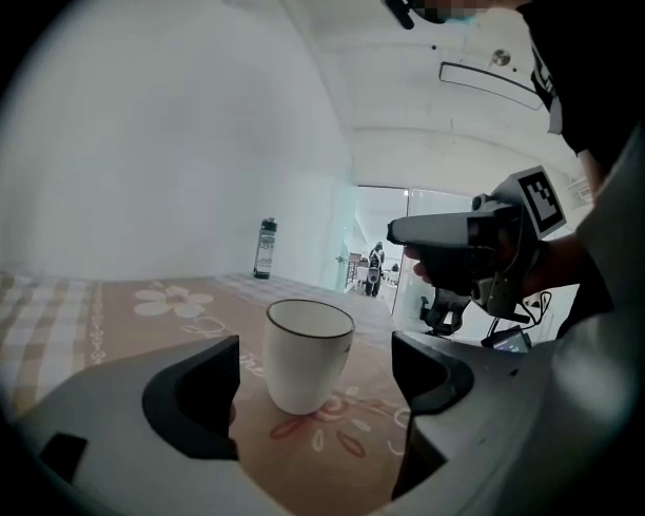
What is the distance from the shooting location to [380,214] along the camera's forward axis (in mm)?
2893

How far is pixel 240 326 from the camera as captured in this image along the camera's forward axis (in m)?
0.247

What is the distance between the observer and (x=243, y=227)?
0.623 m

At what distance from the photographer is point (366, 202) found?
9.473 feet

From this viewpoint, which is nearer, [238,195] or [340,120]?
[238,195]

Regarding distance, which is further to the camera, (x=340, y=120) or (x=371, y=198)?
(x=371, y=198)

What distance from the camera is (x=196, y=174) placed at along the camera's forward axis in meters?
0.384

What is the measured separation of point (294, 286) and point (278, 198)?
1.580ft

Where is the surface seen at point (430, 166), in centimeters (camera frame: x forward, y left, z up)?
(221.5, -187.5, 158.2)

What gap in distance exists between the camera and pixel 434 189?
231.1 cm

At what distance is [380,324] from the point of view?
14.56 inches

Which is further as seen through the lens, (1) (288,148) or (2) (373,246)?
(2) (373,246)

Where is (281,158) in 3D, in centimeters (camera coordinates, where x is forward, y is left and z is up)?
(75.4, 21.6, 53.4)

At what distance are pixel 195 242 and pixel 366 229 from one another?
2.994m

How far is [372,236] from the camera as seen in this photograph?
10.175 ft

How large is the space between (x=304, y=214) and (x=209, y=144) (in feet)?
2.450

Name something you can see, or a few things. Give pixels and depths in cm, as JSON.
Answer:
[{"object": "cup", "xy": [307, 354], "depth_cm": 9.4}]

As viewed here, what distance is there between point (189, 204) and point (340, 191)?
168.7cm
